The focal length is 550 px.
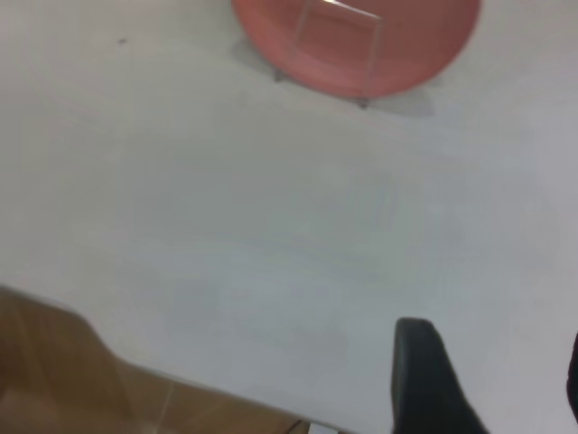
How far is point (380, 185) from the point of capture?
0.486m

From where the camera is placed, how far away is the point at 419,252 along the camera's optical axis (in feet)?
1.519

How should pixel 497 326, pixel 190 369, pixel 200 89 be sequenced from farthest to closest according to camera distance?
pixel 200 89 → pixel 497 326 → pixel 190 369

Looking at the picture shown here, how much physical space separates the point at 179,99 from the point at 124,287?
18.1 centimetres

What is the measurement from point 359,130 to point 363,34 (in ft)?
0.284

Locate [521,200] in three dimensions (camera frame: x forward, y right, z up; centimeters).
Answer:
(49.7, 21.3, 1.9)

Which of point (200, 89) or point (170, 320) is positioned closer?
point (170, 320)

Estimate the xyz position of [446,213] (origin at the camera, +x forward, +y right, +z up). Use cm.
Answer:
(48.2, 14.2, 0.7)

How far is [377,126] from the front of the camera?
20.14 inches

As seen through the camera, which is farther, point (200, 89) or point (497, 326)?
point (200, 89)

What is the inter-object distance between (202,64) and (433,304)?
299 mm

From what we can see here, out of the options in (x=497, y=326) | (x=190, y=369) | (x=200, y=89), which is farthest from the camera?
(x=200, y=89)

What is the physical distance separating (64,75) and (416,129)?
1.058 feet

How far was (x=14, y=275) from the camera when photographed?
41.3cm

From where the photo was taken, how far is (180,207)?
453mm

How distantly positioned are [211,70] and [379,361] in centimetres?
30.0

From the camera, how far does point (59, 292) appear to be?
0.412m

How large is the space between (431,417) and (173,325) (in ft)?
1.137

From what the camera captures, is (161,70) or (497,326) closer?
(497,326)

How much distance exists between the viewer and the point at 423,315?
17.36 inches

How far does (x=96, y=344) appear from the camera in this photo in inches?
15.79

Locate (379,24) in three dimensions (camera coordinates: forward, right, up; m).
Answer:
(0.494, 0.085, 0.176)

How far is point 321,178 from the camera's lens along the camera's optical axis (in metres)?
0.481
